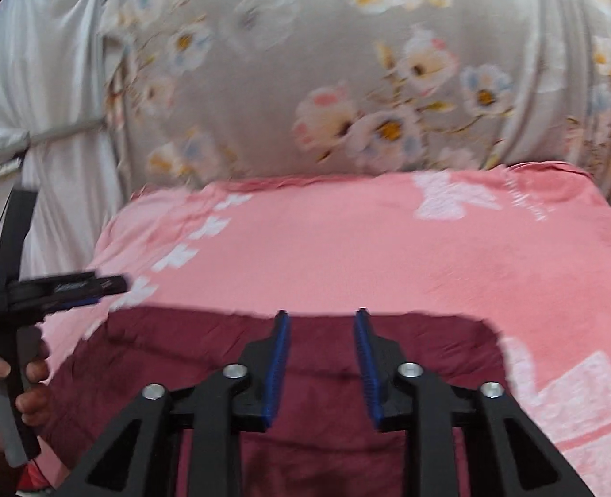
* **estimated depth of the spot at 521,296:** 27.2 centimetres
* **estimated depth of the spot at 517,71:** 44.2 centimetres
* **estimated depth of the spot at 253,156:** 77.7 centimetres
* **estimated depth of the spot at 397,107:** 61.3 centimetres
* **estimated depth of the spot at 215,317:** 36.4 centimetres
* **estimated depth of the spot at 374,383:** 7.1 centimetres
